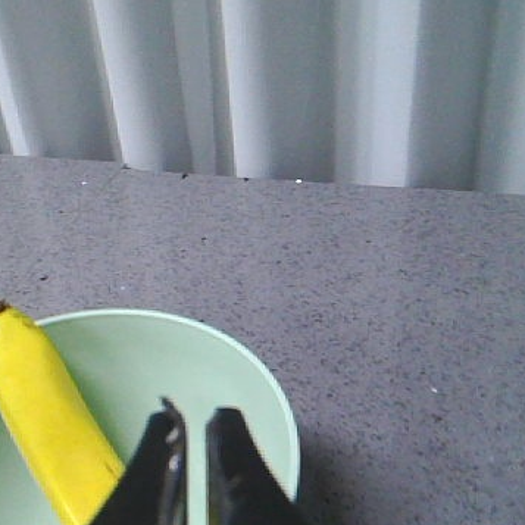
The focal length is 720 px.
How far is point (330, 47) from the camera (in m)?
0.614
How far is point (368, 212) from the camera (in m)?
0.618
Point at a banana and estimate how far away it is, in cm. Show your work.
Location: (65, 449)
Endpoints: (10, 433), (79, 393)
Apparent span = √((79 - 10)² + (433 - 393)²) = 80 px
Actual span ≈ 3.8 cm
Distance = focal length · actual span / apparent span = 720 · 3.8 / 80 = 34.2 cm
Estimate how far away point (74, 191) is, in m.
0.719
